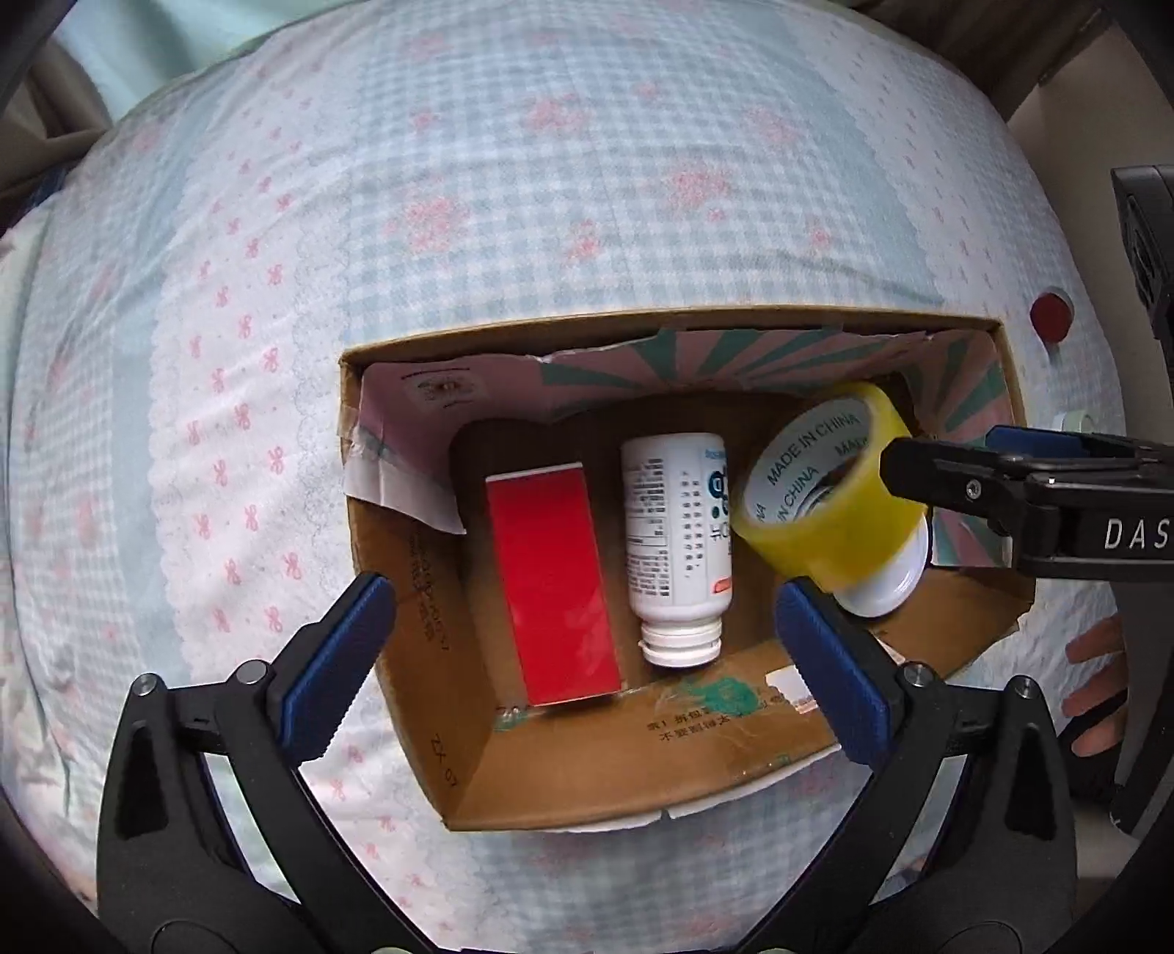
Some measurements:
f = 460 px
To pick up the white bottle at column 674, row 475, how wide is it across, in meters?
About 0.046m

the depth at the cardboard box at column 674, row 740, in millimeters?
About 157mm

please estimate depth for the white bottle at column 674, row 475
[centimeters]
About 18.9cm

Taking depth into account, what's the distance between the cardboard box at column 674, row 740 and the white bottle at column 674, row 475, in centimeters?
About 11.3cm

